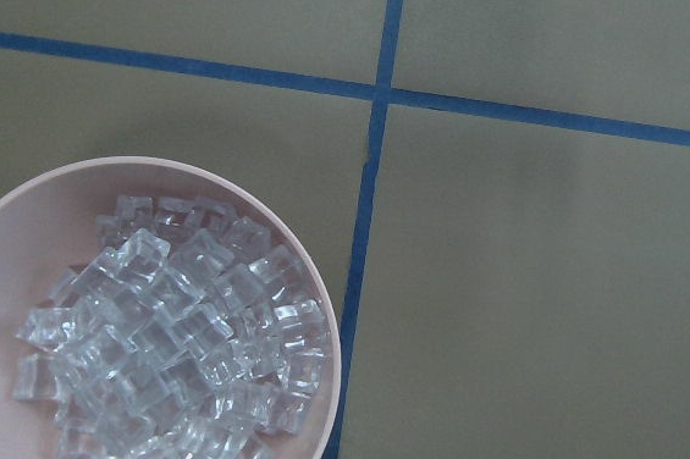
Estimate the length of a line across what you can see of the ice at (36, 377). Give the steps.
Actual span ≈ 2.6 cm
Opposite edges: (36, 353), (36, 399)
Span in pixels = 399 - 353 = 46 px
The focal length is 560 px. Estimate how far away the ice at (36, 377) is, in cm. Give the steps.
Depth = focal length * actual span / span in pixels = 560 * 2.6 / 46 = 31.7 cm
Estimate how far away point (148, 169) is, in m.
0.276
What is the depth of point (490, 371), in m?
0.369
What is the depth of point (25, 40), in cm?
36.2
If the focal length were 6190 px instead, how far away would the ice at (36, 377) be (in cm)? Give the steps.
Depth = focal length * actual span / span in pixels = 6190 * 2.6 / 46 = 349.9 cm
